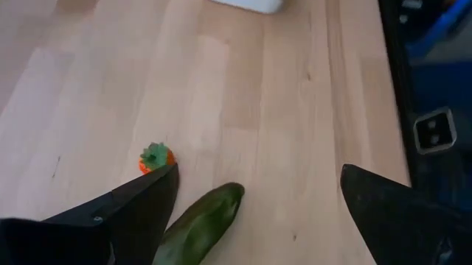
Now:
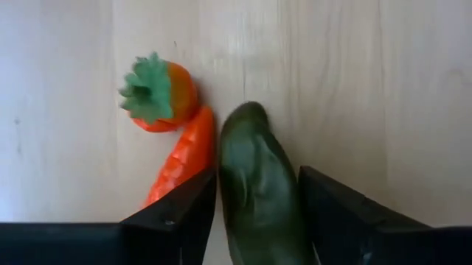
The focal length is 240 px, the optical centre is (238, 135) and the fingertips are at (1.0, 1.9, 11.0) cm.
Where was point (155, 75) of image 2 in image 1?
[159, 151]
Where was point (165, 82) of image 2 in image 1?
[164, 155]
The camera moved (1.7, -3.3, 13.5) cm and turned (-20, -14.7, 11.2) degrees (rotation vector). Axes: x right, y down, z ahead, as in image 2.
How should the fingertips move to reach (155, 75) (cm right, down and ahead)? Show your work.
In image 1: (159, 151)
Lens distortion: small
Corrected for the turn = (159, 151) rotated by (20, 14.7, -11.2) degrees = (218, 76)
Shift in x = 218 − 155 = 63 px
Pixels from centre = 218 − 238 = -20 px
Depth = (focal length × move right − pixels from centre × move ahead) / shift = (240 × 1.7 − (-20) × 13.5) / 63 = (408 − (-270)) / 63 = 678 / 63 = 10.8 cm
Right of the camera = (x − centre x) × depth / focal length = (155 − 238) × 10.8 / 240 = -3.7 cm
Down from the camera = (y − centre y) × depth / focal length = (75 − 135) × 10.8 / 240 = -2.7 cm
From the fingertips = (right, down, depth) − fingertips = (-3.7, -2.7, 10.8) − (1.0, 1.9, 11.0) = (-4.7, -4.6, -0.2) cm
Would closing now pinch that exact spot? no
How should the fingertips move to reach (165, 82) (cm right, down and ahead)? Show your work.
In image 1: (164, 155)
Lens distortion: small
Corrected for the turn = (164, 155) rotated by (20, 14.7, -11.2) degrees = (224, 79)
Shift in x = 224 − 165 = 59 px
Pixels from centre = 224 − 238 = -14 px
Depth = (focal length × move right − pixels from centre × move ahead) / shift = (240 × 1.7 − (-14) × 13.5) / 59 = (408 − (-189)) / 59 = 597 / 59 = 10.1 cm
Right of the camera = (x − centre x) × depth / focal length = (165 − 238) × 10.1 / 240 = -3.1 cm
Down from the camera = (y − centre y) × depth / focal length = (82 − 135) × 10.1 / 240 = -2.2 cm
From the fingertips = (right, down, depth) − fingertips = (-3.1, -2.2, 10.1) − (1.0, 1.9, 11.0) = (-4.1, -4.1, -0.9) cm
Would closing now pinch that exact spot? no
